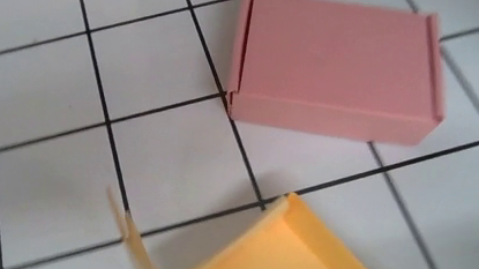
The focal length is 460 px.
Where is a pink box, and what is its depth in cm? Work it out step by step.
Location: (320, 66)
Opposite edges: (234, 55), (442, 83)
Apparent size = √((442 - 234)² + (83 - 55)²) = 210 px
Physical size ≈ 15.6 cm
Distance from the camera = focal length × physical size / apparent size = 460 × 15.6 / 210 = 34.2 cm
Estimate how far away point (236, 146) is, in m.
0.37
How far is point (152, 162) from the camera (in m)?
0.37
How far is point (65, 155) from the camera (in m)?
0.37
